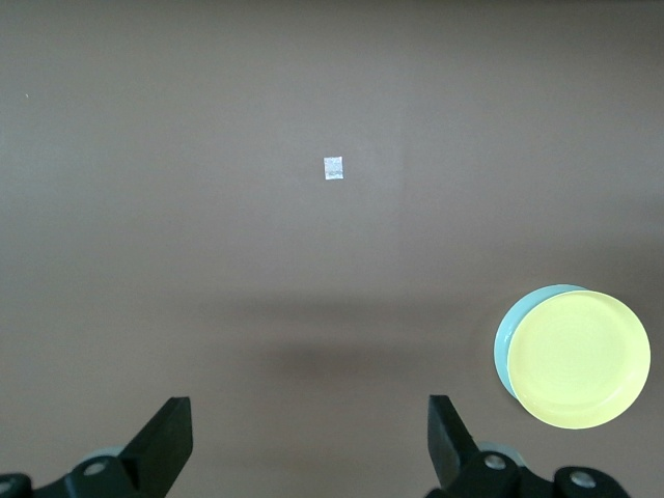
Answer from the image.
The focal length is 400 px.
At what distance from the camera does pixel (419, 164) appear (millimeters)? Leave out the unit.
537
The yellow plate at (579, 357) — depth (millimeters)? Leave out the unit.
535
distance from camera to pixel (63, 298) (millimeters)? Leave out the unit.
561
